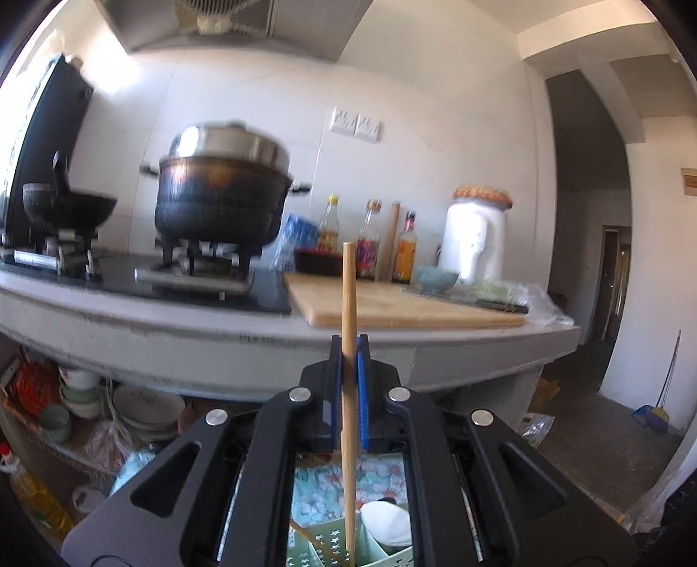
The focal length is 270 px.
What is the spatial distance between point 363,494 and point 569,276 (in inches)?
186.97

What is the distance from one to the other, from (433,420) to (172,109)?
984 mm

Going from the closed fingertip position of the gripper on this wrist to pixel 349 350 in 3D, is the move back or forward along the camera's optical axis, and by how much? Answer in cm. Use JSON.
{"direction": "back", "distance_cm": 2.1}

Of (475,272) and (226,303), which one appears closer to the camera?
(226,303)

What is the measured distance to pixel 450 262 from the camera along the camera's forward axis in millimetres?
782

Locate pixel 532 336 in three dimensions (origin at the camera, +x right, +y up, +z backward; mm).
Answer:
(337, -108, -405)

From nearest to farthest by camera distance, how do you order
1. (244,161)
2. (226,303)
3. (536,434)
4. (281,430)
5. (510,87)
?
(281,430) → (226,303) → (244,161) → (536,434) → (510,87)

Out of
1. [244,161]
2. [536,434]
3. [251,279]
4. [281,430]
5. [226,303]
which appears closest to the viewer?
[281,430]

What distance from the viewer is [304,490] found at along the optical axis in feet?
1.007

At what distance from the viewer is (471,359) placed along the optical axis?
1.148ft

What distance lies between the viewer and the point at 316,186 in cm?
77.8

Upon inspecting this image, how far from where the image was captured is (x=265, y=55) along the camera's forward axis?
2.135ft

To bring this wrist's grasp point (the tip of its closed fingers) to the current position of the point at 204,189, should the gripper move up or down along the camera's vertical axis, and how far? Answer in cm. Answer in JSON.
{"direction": "up", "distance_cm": 17.1}

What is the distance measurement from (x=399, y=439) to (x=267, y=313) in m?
0.268

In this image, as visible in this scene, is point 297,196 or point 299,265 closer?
point 299,265

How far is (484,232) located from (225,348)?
27.62 inches

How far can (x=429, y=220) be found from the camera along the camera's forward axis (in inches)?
36.01

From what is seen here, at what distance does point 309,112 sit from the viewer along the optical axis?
737 mm

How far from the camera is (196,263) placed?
416 millimetres

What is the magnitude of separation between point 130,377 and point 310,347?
0.214 m

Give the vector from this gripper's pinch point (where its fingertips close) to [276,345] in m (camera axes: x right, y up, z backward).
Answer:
(-0.074, -0.033, -0.125)

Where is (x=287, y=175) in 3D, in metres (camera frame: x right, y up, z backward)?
(-0.117, 0.189, -0.465)

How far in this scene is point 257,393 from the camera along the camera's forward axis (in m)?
0.255

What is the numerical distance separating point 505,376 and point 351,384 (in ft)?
1.931

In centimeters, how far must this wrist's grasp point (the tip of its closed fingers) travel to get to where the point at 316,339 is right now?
14.7

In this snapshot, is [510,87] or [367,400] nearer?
[367,400]

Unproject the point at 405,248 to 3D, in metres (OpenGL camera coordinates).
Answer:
(0.176, 0.092, -0.836)
